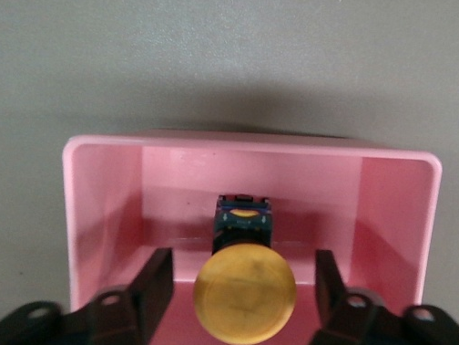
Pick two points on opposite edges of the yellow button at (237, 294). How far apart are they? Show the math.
Physical size ≈ 3.8 cm
Endpoints: (194, 294), (295, 294)
Size in the image = 295 − 194 = 101 px
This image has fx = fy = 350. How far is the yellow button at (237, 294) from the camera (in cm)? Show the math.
Distance from the camera = focal length × physical size / size in the image = 350 × 3.8 / 101 = 13.2 cm
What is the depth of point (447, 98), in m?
0.21
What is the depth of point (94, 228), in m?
0.15
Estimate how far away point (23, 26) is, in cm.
18.6
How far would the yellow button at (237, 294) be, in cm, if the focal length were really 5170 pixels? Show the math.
Distance from the camera = focal length × physical size / size in the image = 5170 × 3.8 / 101 = 194.5 cm
